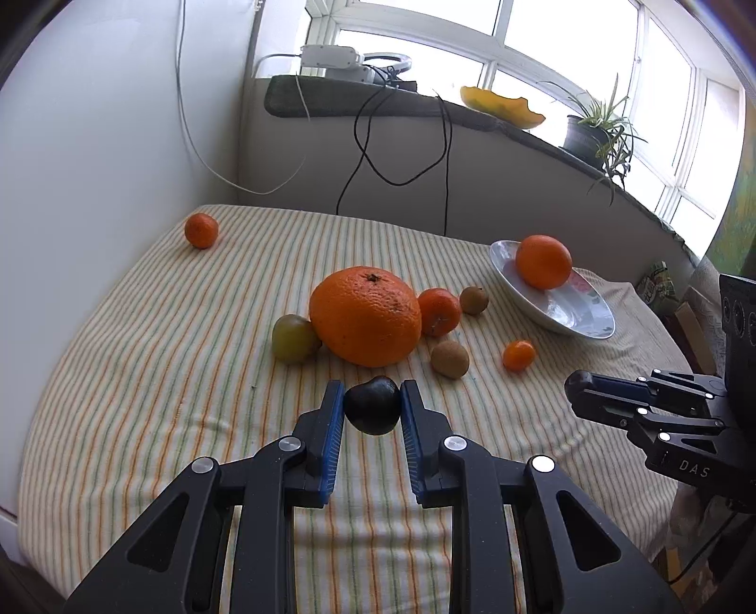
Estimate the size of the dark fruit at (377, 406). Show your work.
Actual size ≈ 2.2 cm
Edges: (348, 419), (400, 396)
Apparent size = √((400 - 348)² + (419 - 396)²) = 57 px
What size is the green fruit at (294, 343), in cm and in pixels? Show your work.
Actual size ≈ 3.0 cm
Edges: (280, 317), (304, 360)
Apparent size = √((304 - 280)² + (360 - 317)²) = 49 px
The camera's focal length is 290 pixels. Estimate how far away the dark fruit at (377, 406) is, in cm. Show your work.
Distance from the camera = focal length × actual size / apparent size = 290 × 2.2 / 57 = 11.2 cm
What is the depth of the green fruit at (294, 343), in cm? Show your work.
Distance from the camera = focal length × actual size / apparent size = 290 × 3.0 / 49 = 17.8 cm
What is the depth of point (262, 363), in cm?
17.6
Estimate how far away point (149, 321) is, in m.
0.177
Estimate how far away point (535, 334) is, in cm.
25.4
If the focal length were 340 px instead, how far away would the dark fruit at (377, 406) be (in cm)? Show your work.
Distance from the camera = focal length × actual size / apparent size = 340 × 2.2 / 57 = 13.1 cm
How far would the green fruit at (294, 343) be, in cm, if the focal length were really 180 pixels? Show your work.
Distance from the camera = focal length × actual size / apparent size = 180 × 3.0 / 49 = 11.0 cm
